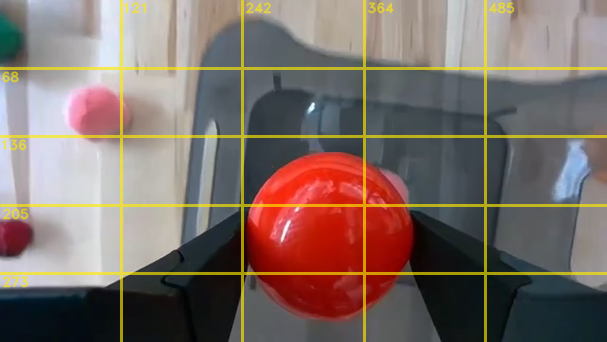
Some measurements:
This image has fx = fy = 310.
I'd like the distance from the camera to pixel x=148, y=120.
197 millimetres

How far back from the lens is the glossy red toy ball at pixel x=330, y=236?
87 millimetres

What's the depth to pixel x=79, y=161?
196 millimetres

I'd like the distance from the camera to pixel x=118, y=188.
198 millimetres

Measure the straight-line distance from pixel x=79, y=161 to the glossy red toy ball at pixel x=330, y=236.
189 millimetres

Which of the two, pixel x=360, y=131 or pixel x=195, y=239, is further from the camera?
pixel x=360, y=131

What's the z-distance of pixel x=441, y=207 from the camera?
210 millimetres

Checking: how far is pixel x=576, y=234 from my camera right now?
216 millimetres

